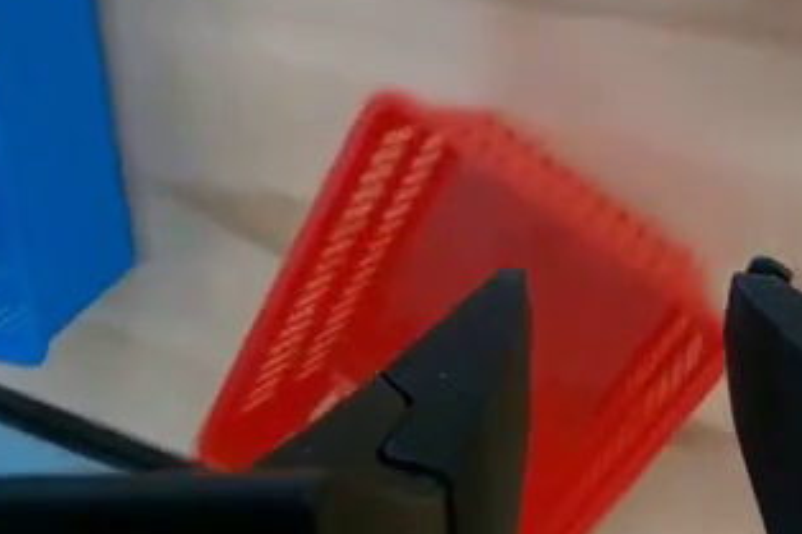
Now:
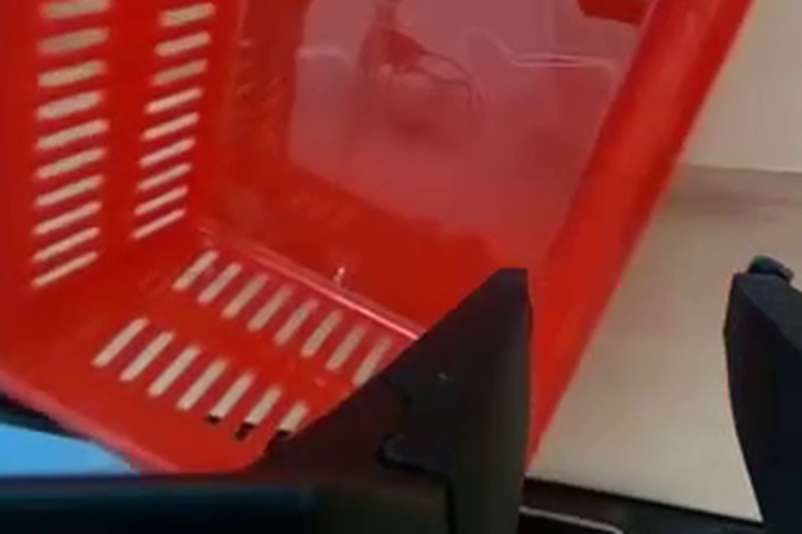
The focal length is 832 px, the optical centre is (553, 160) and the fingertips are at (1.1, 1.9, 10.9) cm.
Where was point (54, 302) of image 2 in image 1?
[250, 425]
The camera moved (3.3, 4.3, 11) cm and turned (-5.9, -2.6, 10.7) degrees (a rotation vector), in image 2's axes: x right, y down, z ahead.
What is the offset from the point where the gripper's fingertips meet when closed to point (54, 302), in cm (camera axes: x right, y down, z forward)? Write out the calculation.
Same point in image 1: (250, 425)
Lens distortion: small
With the camera's turn undone = (250, 425) rotated by (5.9, 2.6, -10.7) degrees = (344, 376)
Shift in x = 344 − 54 = 290 px
Pixels from centre = 344 − 553 = -209 px
Depth = (focal length × move right − pixels from centre × move ahead) / shift = (832 × 3.3 − (-209) × 11) / 290 = (2745.6 − (-2299)) / 290 = 5044.6 / 290 = 17.4 cm
Right of the camera = (x − centre x) × depth / focal length = (54 − 553) × 17.4 / 832 = -10.4 cm
Down from the camera = (y − centre y) × depth / focal length = (302 − 160) × 17.4 / 832 = 3.0 cm
Offset = (right, down, depth) − fingertips = (-10.4, 3.0, 17.4) − (1.1, 1.9, 10.9) = (-11.5, 1.1, 6.5) cm
Between the fingers? no
